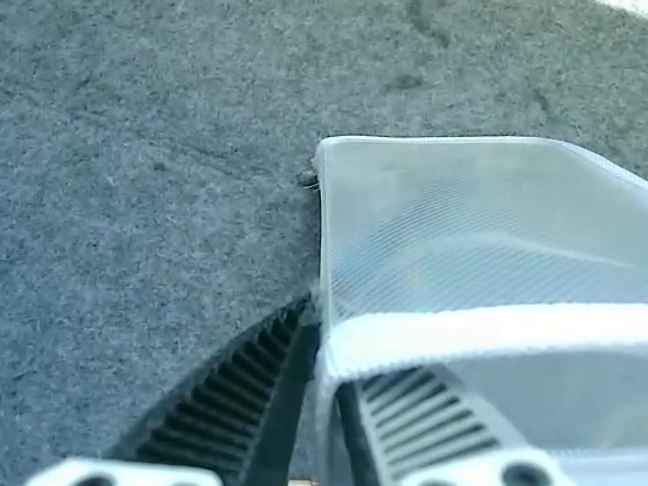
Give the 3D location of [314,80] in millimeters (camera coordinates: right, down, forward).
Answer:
(-5, -85, 287)

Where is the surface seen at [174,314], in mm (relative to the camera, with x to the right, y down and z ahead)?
(-69, 33, 259)

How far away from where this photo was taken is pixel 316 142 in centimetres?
28.0

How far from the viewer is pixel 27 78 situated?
0.28m

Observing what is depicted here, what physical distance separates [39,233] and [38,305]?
34 mm

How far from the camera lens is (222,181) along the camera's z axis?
0.27 m

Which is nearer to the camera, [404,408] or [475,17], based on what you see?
[404,408]

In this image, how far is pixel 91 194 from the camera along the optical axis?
10.64 inches

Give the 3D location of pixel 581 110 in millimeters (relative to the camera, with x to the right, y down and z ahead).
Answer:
(136, -70, 287)

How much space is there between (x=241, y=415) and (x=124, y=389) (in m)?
0.18

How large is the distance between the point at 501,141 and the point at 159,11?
0.627ft

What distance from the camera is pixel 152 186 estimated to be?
272 millimetres

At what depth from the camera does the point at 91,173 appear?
27.3 centimetres

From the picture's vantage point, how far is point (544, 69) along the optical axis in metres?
0.29

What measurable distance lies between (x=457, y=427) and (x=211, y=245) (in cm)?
19.9

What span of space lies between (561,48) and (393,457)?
28.1 centimetres

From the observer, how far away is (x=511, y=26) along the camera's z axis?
29.7 cm

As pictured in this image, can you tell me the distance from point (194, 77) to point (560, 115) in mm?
192

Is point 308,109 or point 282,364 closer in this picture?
point 282,364

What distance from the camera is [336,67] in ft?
0.95

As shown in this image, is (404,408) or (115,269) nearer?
(404,408)
